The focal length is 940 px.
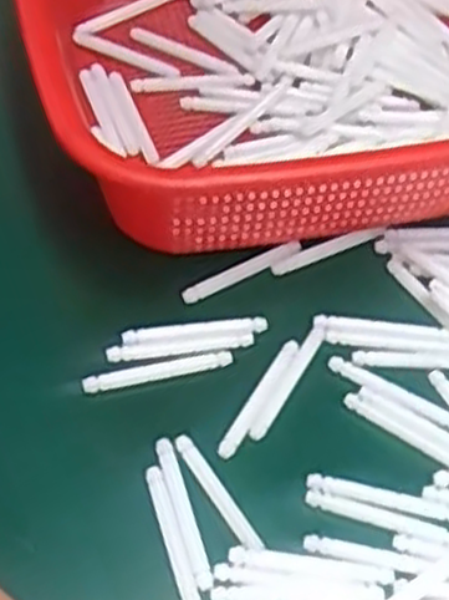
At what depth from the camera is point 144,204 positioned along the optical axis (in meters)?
0.364

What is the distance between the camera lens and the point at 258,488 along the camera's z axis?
0.350m

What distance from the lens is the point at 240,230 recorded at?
1.305 ft

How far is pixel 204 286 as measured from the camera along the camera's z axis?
40.6cm

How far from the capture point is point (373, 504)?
0.348m

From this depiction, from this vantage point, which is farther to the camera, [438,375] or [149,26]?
[149,26]

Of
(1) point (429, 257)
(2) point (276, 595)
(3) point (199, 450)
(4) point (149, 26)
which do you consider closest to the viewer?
(2) point (276, 595)

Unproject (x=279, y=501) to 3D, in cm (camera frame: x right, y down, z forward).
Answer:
(2.0, 7.4, 34.7)

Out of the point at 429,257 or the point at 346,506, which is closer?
the point at 346,506

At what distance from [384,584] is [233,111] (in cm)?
22.7

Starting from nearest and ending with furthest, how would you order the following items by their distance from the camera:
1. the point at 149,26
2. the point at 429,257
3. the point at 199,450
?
1. the point at 199,450
2. the point at 429,257
3. the point at 149,26

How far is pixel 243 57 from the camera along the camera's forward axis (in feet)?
1.494

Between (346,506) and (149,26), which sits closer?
(346,506)

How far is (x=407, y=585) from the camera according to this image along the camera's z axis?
0.324m

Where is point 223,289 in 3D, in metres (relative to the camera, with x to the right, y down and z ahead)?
(0.000, -0.005, 0.409)

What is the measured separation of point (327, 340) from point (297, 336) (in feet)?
0.041

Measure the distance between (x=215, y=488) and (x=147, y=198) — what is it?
11.1cm

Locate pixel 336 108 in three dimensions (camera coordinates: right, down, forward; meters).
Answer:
(0.052, -0.089, 0.440)

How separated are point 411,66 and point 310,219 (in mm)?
112

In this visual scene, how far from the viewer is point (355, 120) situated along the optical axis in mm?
439

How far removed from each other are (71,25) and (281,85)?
10.8cm

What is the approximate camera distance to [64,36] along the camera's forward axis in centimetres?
45.9

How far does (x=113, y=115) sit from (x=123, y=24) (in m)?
0.056
